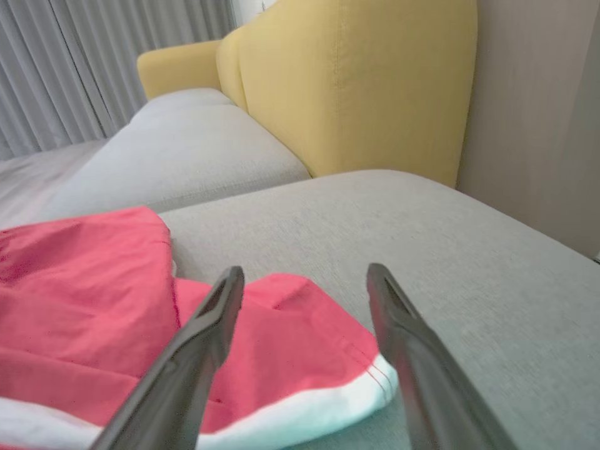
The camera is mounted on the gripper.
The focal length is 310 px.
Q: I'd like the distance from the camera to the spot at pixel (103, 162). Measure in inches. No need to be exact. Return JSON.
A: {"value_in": 29}
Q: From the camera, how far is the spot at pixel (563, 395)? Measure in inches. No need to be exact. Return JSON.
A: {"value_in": 6}
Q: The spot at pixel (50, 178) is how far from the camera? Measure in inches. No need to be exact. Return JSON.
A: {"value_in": 83}
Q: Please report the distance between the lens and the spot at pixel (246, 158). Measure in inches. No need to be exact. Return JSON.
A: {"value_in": 26}
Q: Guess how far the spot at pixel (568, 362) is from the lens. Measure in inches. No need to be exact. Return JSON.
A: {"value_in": 7}
